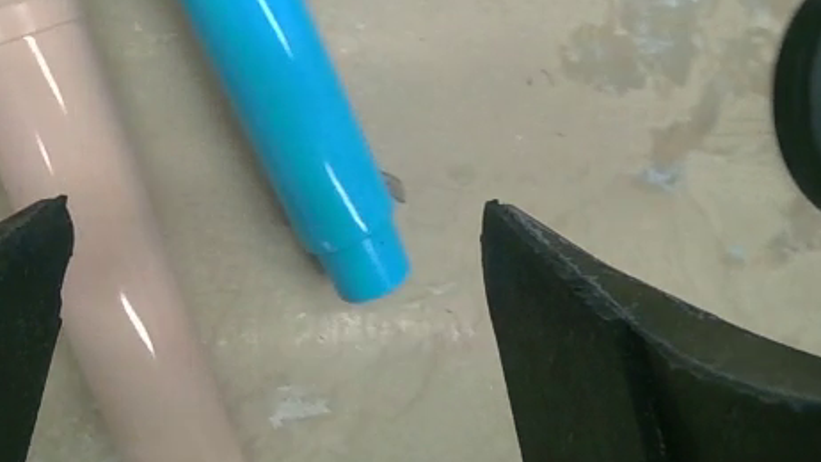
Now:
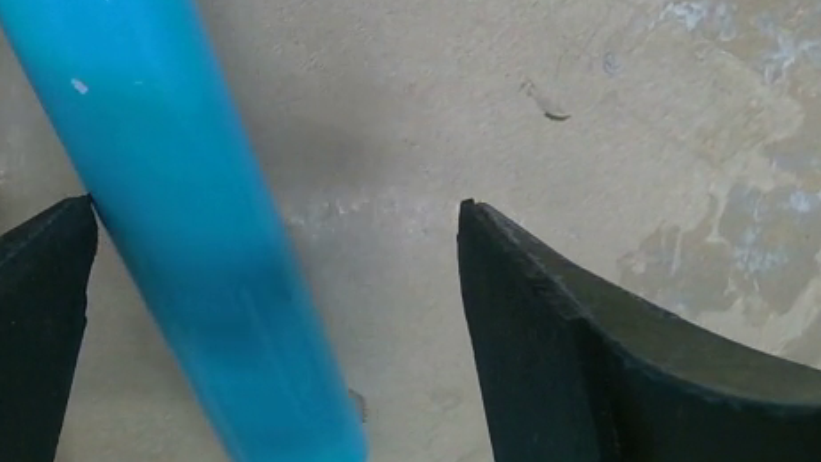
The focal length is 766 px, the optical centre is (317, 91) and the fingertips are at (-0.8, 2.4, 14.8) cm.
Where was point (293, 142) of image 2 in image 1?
out of view
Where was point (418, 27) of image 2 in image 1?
out of view
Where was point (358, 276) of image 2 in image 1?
[379, 78]
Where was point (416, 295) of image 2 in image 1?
[424, 91]
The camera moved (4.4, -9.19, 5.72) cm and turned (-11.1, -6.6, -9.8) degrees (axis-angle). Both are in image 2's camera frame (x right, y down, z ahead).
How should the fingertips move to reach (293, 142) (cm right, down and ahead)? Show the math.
In image 1: out of view, so can't triangulate
Depth by eye ~ 17.6 cm
Right of the camera = (x - centre x) * depth / focal length = (293 - 317) * 17.6 / 766 = -0.6 cm
Down from the camera = (y - centre y) * depth / focal length = (142 - 91) * 17.6 / 766 = 1.2 cm
Offset = (right, down, depth) - fingertips = (-0.6, 1.2, 17.6) - (-0.8, 2.4, 14.8) = (0.2, -1.2, 2.8) cm
Between the fingers? no
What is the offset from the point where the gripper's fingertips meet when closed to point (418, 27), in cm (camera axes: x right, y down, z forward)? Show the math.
In image 1: out of view, so can't triangulate
Depth by eye ~ 17.4 cm
Right of the camera = (x - centre x) * depth / focal length = (418 - 317) * 17.4 / 766 = 2.3 cm
Down from the camera = (y - centre y) * depth / focal length = (27 - 91) * 17.4 / 766 = -1.5 cm
Offset = (right, down, depth) - fingertips = (2.3, -1.5, 17.4) - (-0.8, 2.4, 14.8) = (3.1, -3.9, 2.6) cm
Between the fingers? no
